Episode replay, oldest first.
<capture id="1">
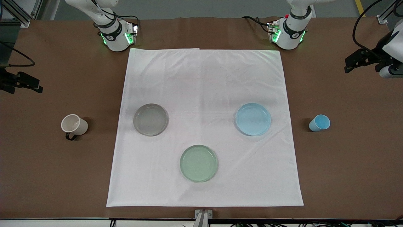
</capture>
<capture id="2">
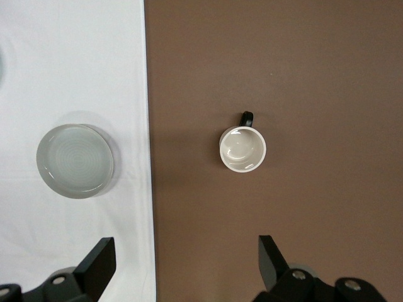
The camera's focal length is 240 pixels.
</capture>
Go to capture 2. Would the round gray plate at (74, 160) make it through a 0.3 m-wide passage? Yes.
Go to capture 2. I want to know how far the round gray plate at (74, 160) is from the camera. 0.576 m.
